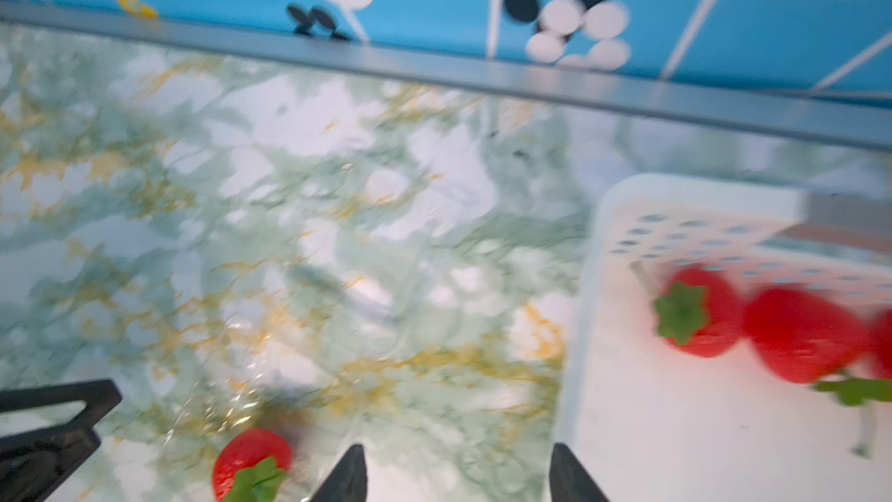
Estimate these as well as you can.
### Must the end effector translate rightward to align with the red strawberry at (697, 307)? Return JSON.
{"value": true}

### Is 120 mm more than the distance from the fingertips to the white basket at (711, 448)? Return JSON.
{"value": false}

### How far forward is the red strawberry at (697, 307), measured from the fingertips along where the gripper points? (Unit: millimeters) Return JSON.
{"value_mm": 82}

